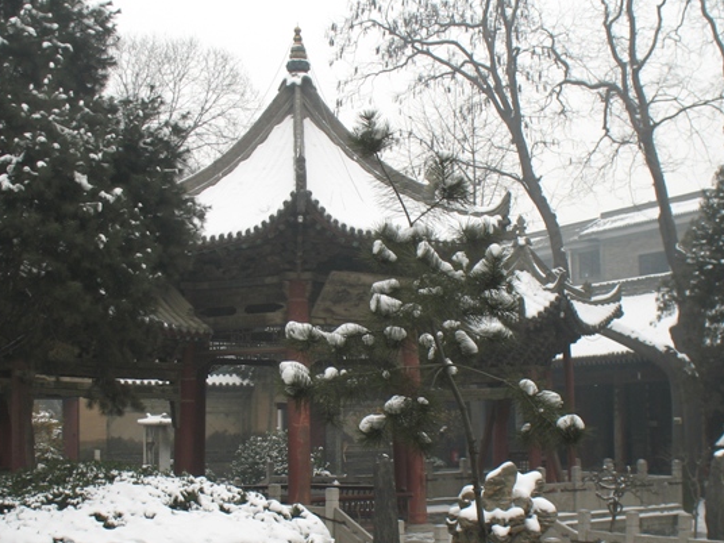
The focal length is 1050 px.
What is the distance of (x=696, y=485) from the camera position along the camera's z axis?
16818 mm

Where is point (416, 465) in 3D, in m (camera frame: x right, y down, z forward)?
(0.73, 2.57, 13.77)

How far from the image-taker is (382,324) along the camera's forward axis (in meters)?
5.84

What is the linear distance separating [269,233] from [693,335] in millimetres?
9745

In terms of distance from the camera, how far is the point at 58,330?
9792 millimetres

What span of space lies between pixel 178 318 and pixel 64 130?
351 cm

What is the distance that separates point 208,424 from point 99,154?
18.4m

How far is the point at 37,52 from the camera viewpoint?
10734 millimetres

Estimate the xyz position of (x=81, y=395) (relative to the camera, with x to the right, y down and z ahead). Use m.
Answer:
(-3.37, 1.49, 12.54)

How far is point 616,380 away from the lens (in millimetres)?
23482

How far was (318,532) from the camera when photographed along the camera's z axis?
8503 mm

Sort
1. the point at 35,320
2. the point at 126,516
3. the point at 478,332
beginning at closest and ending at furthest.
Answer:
the point at 478,332 < the point at 126,516 < the point at 35,320

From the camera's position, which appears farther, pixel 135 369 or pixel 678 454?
pixel 678 454

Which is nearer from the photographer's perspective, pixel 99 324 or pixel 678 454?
pixel 99 324

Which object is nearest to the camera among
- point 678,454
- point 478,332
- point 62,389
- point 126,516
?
point 478,332

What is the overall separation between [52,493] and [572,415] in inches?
177

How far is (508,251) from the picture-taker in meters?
6.45

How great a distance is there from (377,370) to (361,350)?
0.18 meters

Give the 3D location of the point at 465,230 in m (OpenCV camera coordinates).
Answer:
(0.59, -0.23, 5.99)

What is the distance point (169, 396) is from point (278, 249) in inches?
92.8

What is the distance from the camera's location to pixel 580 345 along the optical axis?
23759 mm

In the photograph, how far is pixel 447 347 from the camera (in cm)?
602

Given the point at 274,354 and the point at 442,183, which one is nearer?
the point at 442,183
